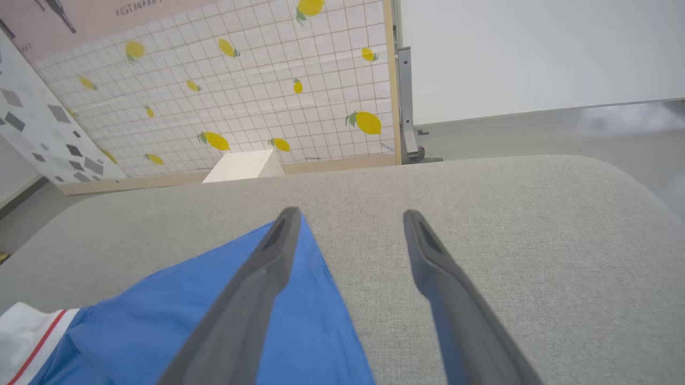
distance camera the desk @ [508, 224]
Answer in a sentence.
The camera sees the desk @ [508, 224] at a depth of 30.3 cm.
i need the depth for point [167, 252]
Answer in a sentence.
The distance between the lens and point [167, 252] is 36.4 cm.
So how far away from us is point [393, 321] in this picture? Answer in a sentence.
The photo places point [393, 321] at a depth of 24.3 cm.
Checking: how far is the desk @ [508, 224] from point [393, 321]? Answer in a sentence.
The segment joining the desk @ [508, 224] and point [393, 321] has a length of 17.7 cm.
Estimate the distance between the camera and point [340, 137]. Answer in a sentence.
From where the picture was taken, point [340, 137] is about 94.6 cm away.
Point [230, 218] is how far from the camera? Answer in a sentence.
The estimated depth of point [230, 218] from the camera is 39.9 cm.
